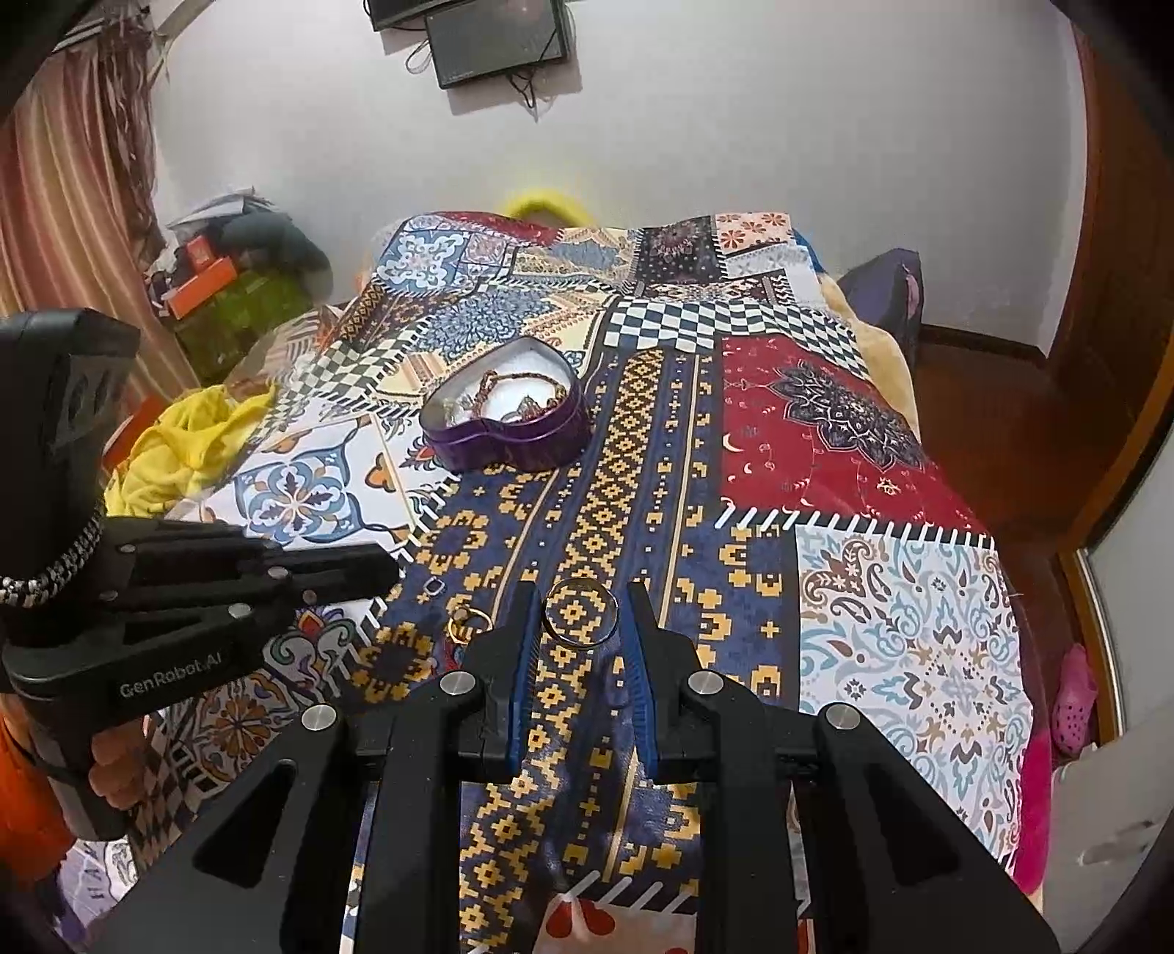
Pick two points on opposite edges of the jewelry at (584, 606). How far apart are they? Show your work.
Physical span ≈ 3.0 cm
Endpoints: (559, 642), (601, 583)
Apparent span = √((601 - 559)² + (642 - 583)²) = 72 px
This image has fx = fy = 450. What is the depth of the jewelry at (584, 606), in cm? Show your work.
Depth = focal length × physical span / apparent span = 450 × 3.0 / 72 = 18.8 cm
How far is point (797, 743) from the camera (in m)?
0.063
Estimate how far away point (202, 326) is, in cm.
119.0
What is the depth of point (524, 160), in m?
1.144
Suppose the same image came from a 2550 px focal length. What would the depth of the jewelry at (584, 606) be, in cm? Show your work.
Depth = focal length × physical span / apparent span = 2550 × 3.0 / 72 = 106.2 cm
